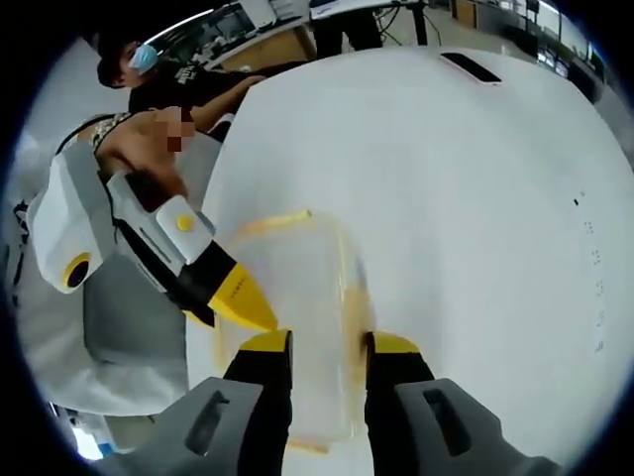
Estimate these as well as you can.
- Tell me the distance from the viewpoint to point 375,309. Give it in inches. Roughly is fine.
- Around 7 in.
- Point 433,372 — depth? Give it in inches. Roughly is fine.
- Approximately 6 in.
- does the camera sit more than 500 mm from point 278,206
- nope
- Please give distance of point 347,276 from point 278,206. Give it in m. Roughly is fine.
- About 0.12 m apart.
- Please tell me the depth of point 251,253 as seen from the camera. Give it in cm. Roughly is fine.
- Roughly 25 cm from the viewpoint.
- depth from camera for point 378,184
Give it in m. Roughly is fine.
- 0.22 m or so.
